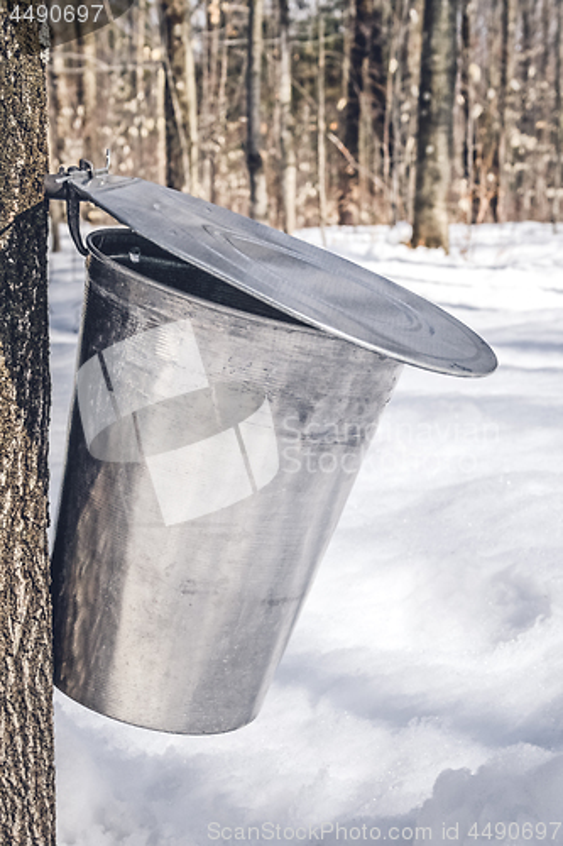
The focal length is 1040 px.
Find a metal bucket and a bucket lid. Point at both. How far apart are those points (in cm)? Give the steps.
Metal bucket: pixel (198, 486), depth ≈ 61.7 cm
Bucket lid: pixel (295, 274), depth ≈ 61.2 cm
Difference across the image ≈ 13.8 cm
Depth difference = 61.7 - 61.2 = 0.5 cm
Distance = √(difference across the image² + depth difference²) = √(13.8² + 0.5²) = 13.8 cm
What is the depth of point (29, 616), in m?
0.617
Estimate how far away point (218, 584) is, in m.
0.642
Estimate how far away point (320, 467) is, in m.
0.633
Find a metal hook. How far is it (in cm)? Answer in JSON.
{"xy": [70, 193], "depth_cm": 62.1}
